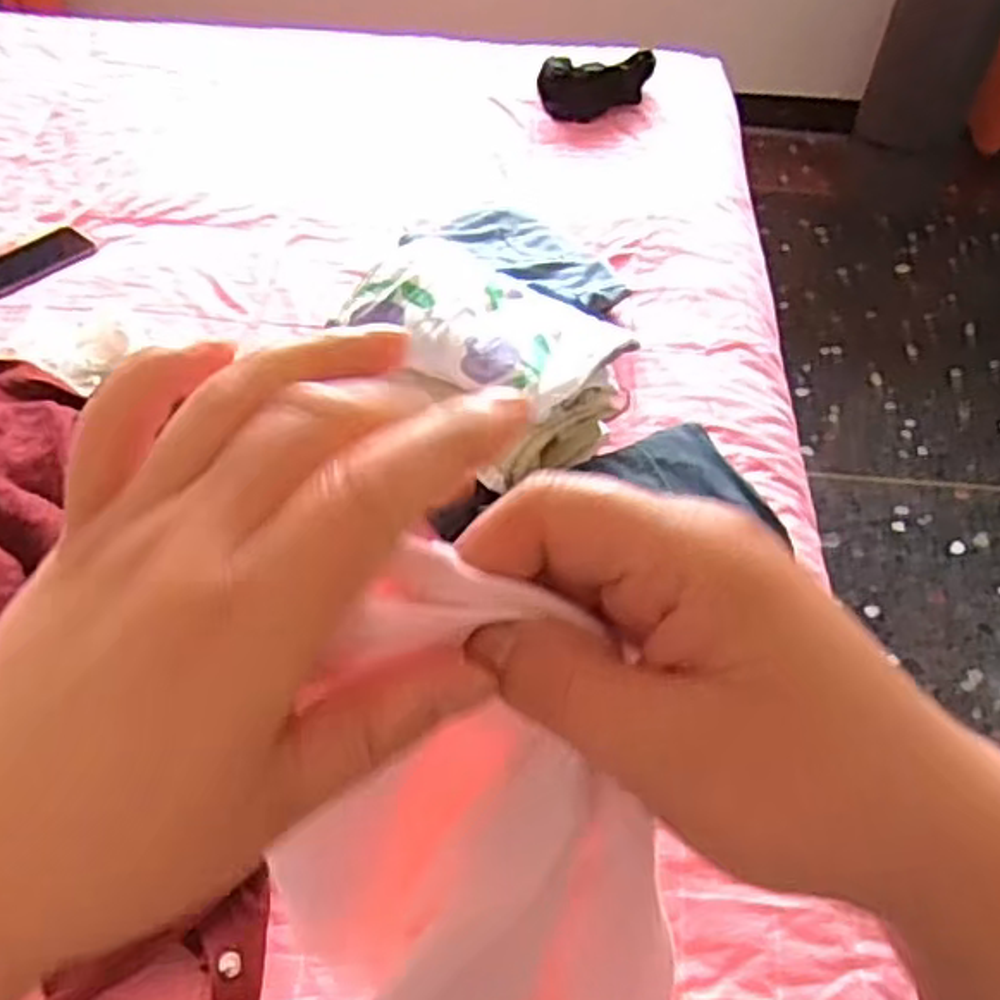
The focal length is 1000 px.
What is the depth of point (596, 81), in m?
1.457
